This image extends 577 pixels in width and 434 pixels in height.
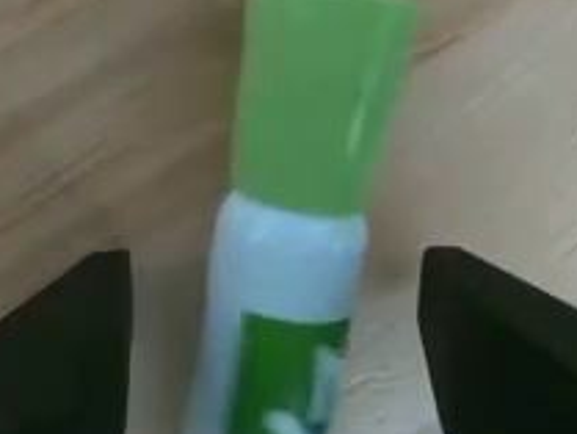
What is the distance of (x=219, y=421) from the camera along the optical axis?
0.295 ft

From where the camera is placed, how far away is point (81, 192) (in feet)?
0.285

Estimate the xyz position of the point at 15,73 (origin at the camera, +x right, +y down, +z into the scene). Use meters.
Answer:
(-0.026, -0.014, 0.082)

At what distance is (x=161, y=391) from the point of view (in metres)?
0.095

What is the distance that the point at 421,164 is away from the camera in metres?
0.094

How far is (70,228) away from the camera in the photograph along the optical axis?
8.8cm

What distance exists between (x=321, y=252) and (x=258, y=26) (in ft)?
0.071

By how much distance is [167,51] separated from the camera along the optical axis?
0.084m

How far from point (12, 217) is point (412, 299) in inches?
1.68

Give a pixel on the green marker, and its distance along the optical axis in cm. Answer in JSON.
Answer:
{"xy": [285, 283], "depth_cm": 8.5}

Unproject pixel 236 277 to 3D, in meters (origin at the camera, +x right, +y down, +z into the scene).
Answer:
(-0.005, 0.006, 0.086)

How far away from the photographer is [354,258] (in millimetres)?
87

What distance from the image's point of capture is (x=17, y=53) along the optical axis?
8.1 centimetres

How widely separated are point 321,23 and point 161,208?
0.024m

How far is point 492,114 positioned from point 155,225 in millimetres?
36
